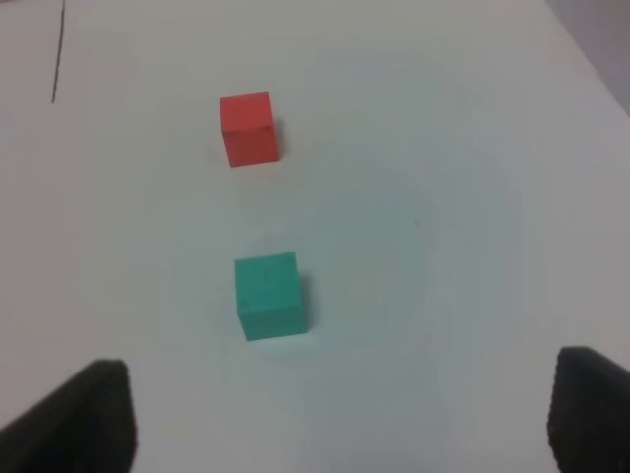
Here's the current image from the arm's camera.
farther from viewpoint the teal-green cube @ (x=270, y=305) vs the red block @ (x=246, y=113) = The red block
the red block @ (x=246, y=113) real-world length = 53 millimetres
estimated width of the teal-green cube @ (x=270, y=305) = 37 millimetres
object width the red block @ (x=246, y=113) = 38 millimetres
